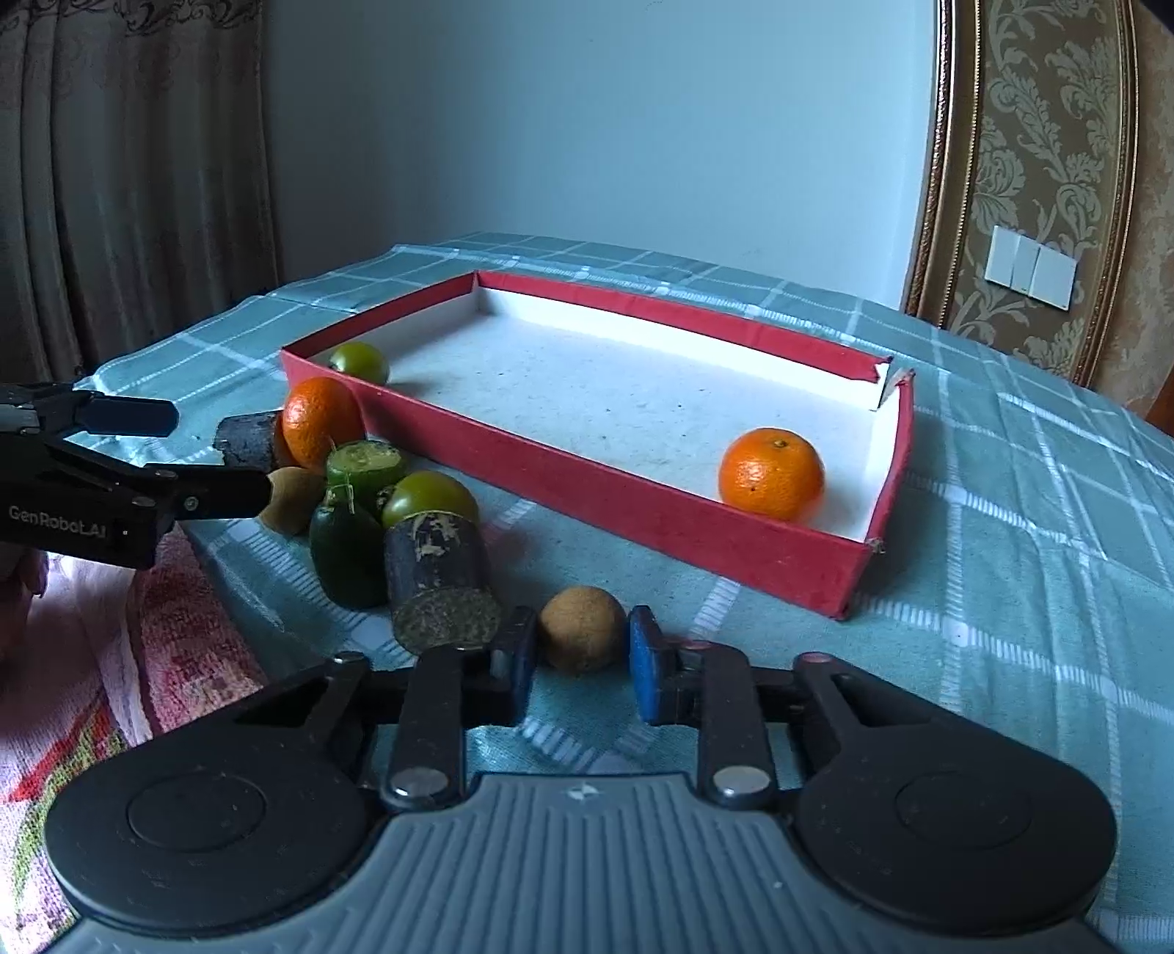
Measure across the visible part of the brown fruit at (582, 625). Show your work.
Real span ≈ 2.4 cm
Endpoints: (582, 585), (582, 672)
Apparent span = 672 − 585 = 87 px
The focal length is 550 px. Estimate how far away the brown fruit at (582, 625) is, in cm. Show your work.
Depth = focal length × real span ÷ apparent span = 550 × 2.4 ÷ 87 = 15.2 cm
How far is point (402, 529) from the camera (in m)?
0.165
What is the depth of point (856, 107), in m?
0.609
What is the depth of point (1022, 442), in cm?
30.1
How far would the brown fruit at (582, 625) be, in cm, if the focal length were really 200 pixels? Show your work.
Depth = focal length × real span ÷ apparent span = 200 × 2.4 ÷ 87 = 5.5 cm
